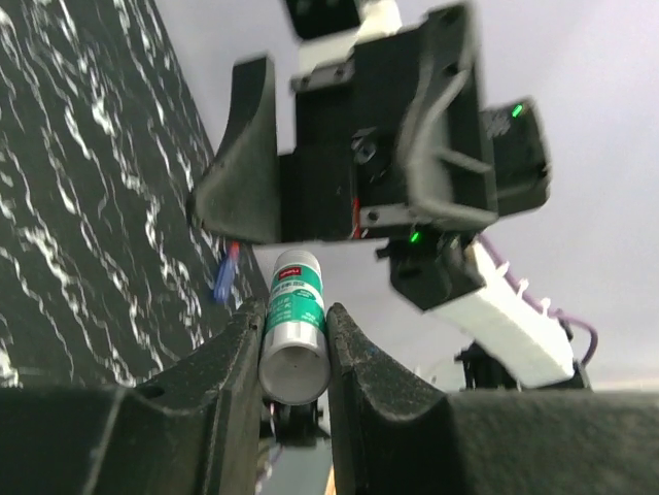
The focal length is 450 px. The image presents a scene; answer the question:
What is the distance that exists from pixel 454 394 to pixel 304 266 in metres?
0.13

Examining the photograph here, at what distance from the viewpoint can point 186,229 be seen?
0.64 m

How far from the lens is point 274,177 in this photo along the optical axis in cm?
22.3

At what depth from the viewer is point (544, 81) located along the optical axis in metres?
0.65

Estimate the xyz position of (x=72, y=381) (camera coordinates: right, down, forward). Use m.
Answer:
(-0.244, 0.126, 0.403)

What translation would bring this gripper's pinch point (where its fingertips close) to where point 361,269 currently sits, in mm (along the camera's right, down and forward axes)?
(71, 22, 694)

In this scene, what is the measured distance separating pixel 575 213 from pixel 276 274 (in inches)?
26.86

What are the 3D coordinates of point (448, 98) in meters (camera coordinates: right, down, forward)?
(0.045, -0.057, 0.172)

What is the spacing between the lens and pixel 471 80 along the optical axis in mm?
199

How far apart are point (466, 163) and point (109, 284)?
16.42 inches

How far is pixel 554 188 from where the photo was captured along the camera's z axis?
703 millimetres

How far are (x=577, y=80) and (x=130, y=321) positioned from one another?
66.7cm

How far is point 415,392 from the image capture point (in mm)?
76

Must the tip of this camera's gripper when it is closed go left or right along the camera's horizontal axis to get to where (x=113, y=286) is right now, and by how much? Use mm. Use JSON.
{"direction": "left", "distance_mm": 228}

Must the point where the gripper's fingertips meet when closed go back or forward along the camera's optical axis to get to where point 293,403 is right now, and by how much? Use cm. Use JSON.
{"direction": "back", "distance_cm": 2.8}

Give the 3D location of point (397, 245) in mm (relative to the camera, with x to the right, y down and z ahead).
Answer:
(48, -1, 320)

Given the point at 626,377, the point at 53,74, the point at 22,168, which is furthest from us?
the point at 626,377

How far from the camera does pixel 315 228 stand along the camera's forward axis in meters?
0.23

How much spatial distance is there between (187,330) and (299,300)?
1.628ft

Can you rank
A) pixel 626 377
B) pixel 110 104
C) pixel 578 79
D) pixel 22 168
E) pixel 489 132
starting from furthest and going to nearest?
pixel 626 377 > pixel 578 79 > pixel 110 104 > pixel 22 168 > pixel 489 132

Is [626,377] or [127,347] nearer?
[127,347]

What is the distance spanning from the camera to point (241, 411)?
8.9 cm

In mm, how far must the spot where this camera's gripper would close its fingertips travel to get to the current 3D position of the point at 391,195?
101

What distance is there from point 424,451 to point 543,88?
714 mm

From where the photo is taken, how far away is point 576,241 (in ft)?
2.40

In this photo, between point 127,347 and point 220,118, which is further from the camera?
point 220,118

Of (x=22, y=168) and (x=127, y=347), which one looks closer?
(x=22, y=168)
